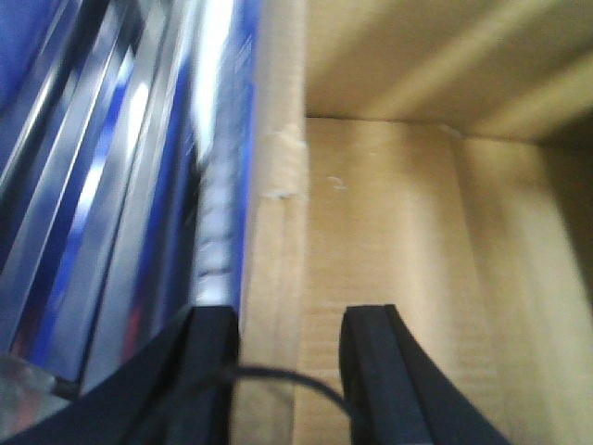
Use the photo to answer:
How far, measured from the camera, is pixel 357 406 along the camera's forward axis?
0.08 meters

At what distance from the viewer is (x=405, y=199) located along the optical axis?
1.106ft

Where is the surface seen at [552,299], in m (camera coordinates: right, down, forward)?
(0.191, 0.069, 0.329)

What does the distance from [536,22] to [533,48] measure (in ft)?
0.08

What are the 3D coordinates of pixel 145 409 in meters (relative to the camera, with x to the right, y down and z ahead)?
(-0.021, 0.031, 0.069)

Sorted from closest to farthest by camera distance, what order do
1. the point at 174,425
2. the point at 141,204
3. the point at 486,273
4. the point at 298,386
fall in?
the point at 174,425, the point at 298,386, the point at 486,273, the point at 141,204

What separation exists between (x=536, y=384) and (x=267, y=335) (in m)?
0.28

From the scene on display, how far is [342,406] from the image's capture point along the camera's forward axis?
0.27 m

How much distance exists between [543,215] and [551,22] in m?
0.15

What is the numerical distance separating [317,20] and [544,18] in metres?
0.13

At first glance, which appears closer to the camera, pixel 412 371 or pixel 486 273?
pixel 412 371

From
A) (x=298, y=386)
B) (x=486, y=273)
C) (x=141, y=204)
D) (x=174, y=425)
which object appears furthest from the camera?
(x=141, y=204)

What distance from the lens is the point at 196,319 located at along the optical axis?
0.10 m

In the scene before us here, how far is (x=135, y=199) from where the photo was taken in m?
0.43

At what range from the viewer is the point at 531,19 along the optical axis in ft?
0.87

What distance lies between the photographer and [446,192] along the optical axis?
13.75 inches

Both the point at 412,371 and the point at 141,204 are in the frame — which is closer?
the point at 412,371

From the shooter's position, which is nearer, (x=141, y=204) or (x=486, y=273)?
(x=486, y=273)

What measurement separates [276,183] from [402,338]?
0.150ft

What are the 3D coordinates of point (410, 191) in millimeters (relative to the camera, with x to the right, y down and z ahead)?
(94, -8, 341)

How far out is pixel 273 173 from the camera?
0.11 m

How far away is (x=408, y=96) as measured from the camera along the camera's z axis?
0.34 meters

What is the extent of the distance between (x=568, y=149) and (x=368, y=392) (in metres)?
0.40
